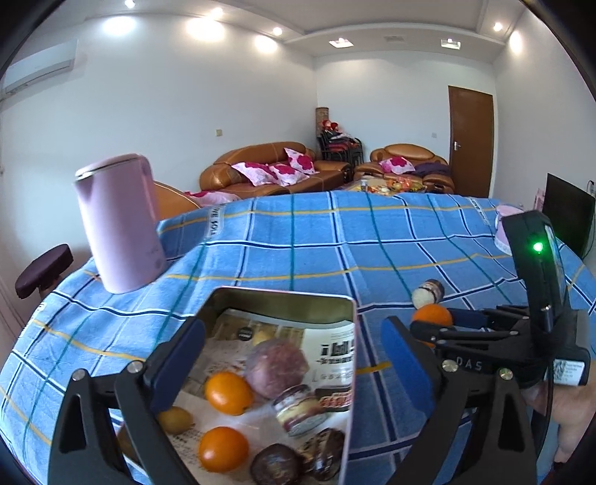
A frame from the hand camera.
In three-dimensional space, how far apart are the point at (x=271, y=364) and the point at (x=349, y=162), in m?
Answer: approx. 3.961 m
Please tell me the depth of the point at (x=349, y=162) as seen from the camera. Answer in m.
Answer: approx. 3.593 m
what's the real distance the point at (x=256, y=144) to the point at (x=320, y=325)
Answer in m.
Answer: approx. 3.178 m
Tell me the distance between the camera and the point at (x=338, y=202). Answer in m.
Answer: approx. 0.436 m
